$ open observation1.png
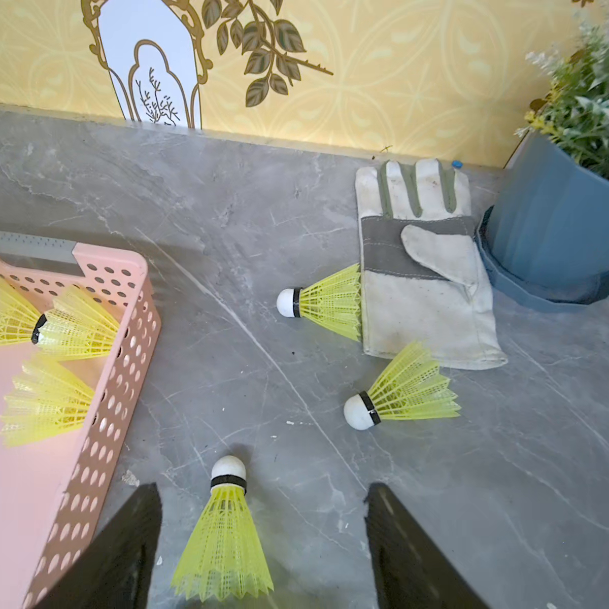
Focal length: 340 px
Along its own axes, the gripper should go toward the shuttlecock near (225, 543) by 2.1 centimetres to the left and 14.2 centimetres down.
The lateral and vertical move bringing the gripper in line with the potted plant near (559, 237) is 25.9 centimetres to the right and 0.6 centimetres up.
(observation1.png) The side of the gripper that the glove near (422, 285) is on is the right.
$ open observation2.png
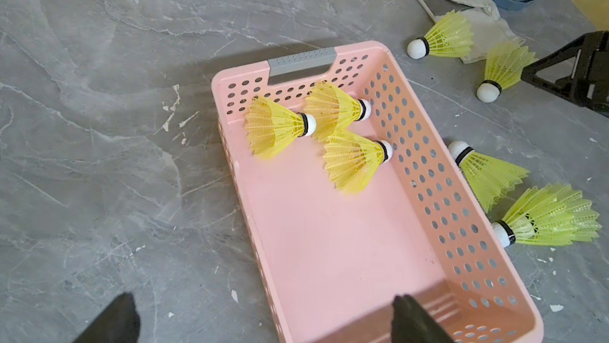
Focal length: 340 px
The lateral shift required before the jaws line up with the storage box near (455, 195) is 19.5 centimetres to the right.
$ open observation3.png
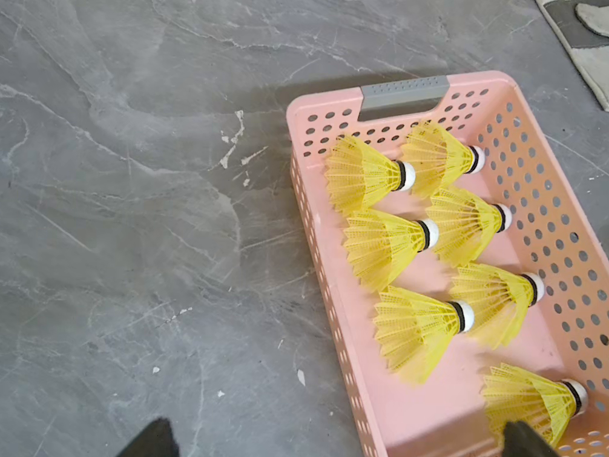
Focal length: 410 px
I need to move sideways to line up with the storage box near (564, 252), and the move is 19.3 centimetres to the right.
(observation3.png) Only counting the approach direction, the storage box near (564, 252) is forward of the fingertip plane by 22.3 centimetres.
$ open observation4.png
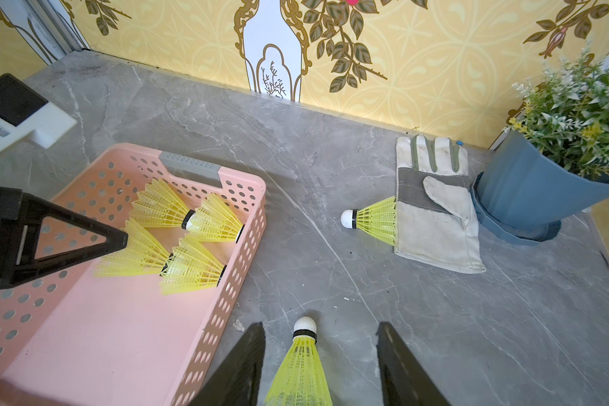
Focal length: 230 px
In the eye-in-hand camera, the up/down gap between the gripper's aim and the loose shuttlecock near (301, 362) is 14.1 centimetres down.
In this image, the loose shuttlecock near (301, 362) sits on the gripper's left.
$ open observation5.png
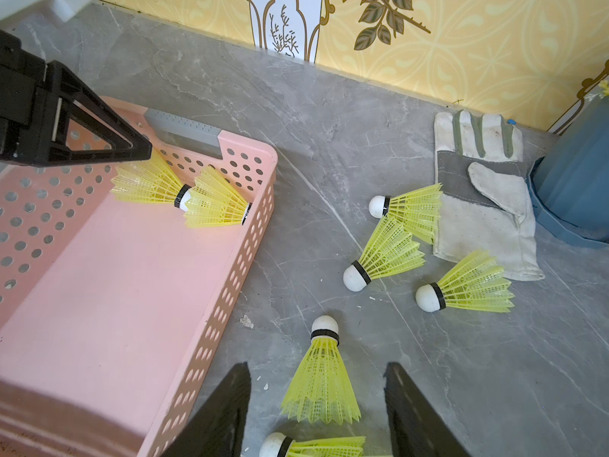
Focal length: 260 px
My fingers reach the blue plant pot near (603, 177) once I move 31.0 centimetres to the right, 1.2 centimetres up and 20.9 centimetres forward.
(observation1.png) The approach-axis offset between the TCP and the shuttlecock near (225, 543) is 7.4 centimetres.
